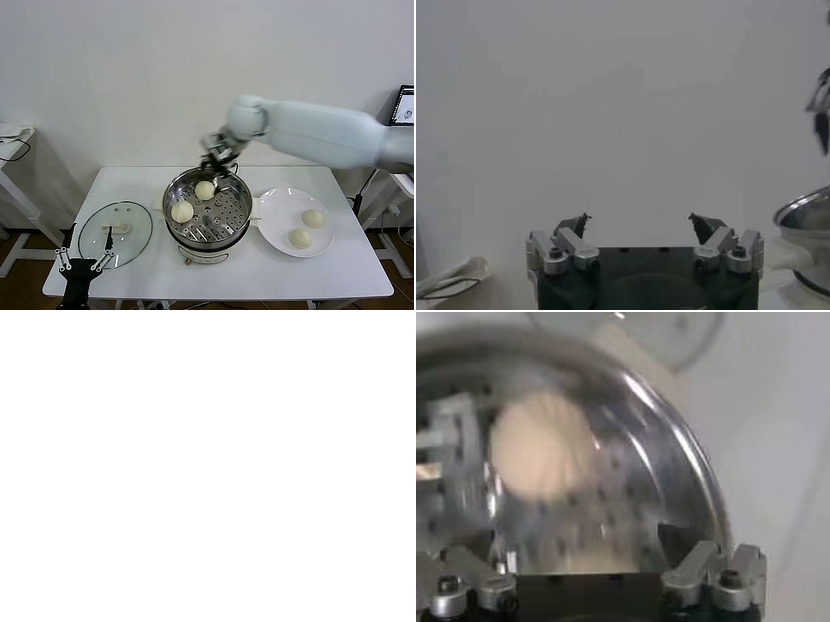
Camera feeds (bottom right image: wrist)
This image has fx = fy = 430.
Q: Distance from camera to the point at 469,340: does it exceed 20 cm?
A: yep
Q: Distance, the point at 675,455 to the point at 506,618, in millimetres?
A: 188 mm
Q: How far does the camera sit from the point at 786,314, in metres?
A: 0.634 m
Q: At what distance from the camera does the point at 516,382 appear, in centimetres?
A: 29.2 cm
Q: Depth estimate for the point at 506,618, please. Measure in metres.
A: 0.141 m
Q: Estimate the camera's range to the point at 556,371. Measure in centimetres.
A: 29.1 cm
